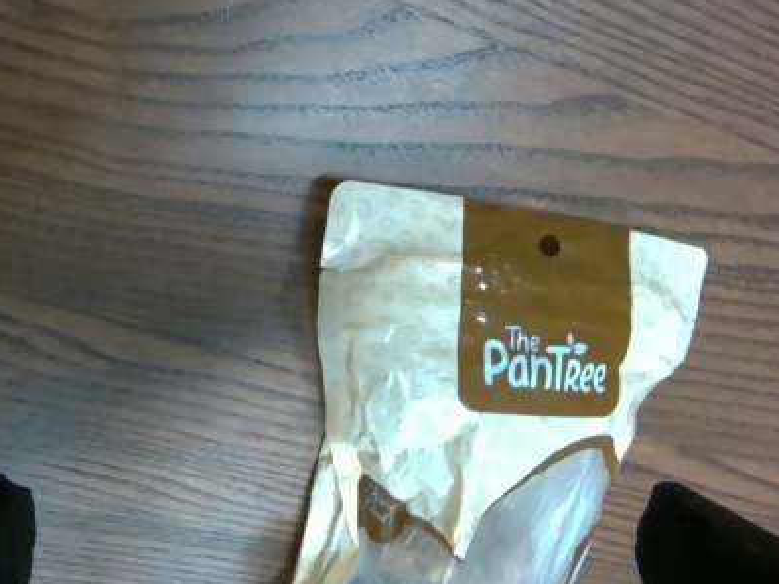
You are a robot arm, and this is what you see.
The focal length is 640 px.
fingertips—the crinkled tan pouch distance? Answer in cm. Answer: 12.3 cm.
